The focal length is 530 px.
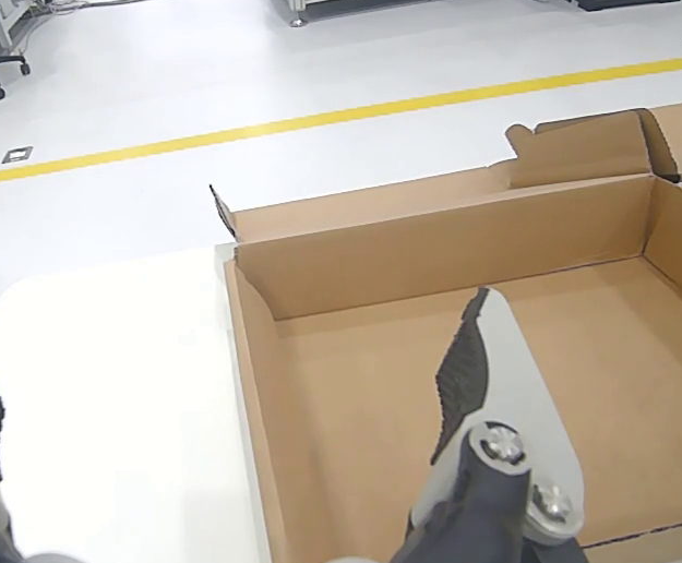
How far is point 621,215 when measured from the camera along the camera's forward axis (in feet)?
1.44

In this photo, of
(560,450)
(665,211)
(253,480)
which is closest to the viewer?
(560,450)

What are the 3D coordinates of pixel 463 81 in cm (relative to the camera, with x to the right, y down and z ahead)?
(50.1, -83.5, 233.1)

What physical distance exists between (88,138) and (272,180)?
3.049 ft

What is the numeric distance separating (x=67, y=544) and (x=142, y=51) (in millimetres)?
3083

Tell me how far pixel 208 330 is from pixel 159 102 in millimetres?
2238

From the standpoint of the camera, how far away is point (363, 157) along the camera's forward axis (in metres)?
1.93

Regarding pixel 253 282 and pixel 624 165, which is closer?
pixel 253 282

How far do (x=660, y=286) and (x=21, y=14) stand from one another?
4.01 meters

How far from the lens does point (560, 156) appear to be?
20.73 inches

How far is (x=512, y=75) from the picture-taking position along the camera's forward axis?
2.35m

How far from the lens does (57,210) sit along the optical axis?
1.72 m

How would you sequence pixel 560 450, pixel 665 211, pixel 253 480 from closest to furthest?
pixel 560 450 < pixel 253 480 < pixel 665 211

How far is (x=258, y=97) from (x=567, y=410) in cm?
221.3

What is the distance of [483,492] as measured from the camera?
0.08 m

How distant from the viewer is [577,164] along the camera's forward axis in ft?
1.63

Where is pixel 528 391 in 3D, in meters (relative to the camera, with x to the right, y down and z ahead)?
(0.033, 0.019, 0.104)

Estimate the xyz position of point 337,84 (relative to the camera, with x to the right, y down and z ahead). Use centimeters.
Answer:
(-0.9, -87.6, 236.4)

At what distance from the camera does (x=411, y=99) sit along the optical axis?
223.1cm

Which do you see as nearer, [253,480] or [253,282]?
[253,480]

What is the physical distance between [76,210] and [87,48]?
1.76 meters

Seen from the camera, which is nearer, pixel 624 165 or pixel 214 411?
pixel 214 411

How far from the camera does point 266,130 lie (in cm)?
209.5
